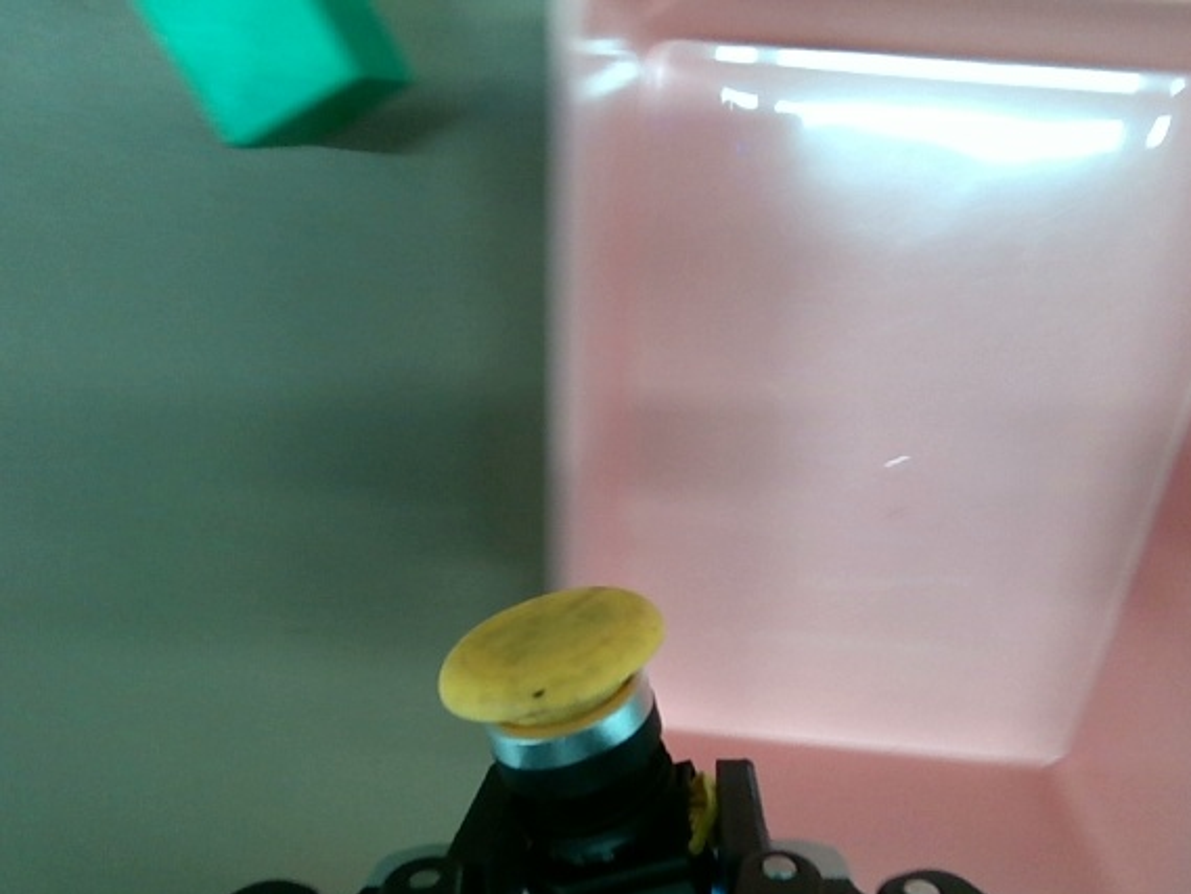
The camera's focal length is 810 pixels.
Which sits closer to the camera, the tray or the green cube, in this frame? The green cube
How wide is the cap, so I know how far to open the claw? 4 cm
